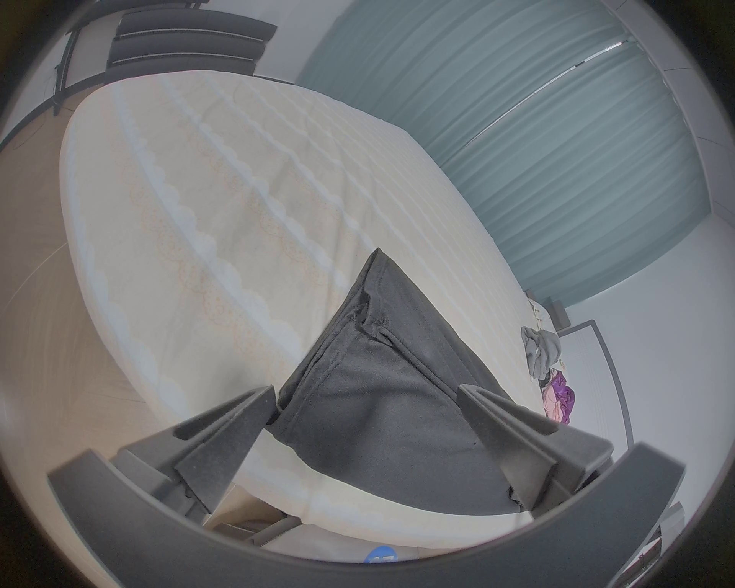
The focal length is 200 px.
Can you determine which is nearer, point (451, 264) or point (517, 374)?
point (451, 264)

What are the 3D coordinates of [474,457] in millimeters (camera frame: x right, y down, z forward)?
(133, 200, 182)

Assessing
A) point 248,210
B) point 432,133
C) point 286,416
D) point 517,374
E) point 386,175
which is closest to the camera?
point 286,416

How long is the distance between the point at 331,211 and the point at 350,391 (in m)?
0.182

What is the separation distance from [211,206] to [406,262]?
23.0 cm

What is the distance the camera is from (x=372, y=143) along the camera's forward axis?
0.434 metres

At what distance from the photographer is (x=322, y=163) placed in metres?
0.245

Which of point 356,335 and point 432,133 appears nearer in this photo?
point 356,335

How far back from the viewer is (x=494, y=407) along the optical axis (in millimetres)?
64

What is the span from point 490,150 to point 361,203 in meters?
1.509

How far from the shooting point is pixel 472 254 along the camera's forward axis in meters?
0.544

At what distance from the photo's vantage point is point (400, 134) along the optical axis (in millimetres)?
861

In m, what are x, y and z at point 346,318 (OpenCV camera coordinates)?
(-0.016, 0.019, 0.156)

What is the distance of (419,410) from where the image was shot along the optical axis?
161 mm

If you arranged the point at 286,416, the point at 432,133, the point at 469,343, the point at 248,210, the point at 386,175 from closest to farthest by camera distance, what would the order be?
the point at 286,416 < the point at 248,210 < the point at 469,343 < the point at 386,175 < the point at 432,133

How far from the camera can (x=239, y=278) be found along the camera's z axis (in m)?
0.122

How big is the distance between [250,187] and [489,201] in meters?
1.660

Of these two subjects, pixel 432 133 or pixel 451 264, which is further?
pixel 432 133

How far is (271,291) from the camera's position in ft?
0.440

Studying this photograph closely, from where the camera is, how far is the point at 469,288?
398mm

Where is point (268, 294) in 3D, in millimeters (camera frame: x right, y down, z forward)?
(-69, 0, 131)

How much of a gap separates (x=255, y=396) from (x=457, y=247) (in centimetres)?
50.0

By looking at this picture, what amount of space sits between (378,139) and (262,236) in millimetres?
553
